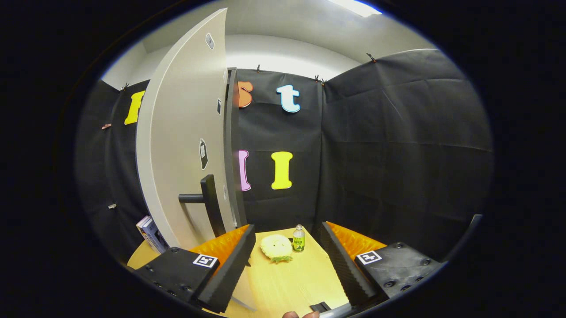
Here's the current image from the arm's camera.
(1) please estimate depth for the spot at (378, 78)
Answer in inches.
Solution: 22.7
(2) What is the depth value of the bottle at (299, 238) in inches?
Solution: 25.5
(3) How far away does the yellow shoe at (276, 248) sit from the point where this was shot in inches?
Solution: 24.5
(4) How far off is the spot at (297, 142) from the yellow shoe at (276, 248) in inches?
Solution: 32.6
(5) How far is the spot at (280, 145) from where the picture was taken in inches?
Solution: 41.1
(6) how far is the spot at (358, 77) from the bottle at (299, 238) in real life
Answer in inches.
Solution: 46.5
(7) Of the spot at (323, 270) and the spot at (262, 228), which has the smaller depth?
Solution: spot at (323, 270)
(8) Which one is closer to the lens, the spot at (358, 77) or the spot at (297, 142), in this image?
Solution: spot at (358, 77)
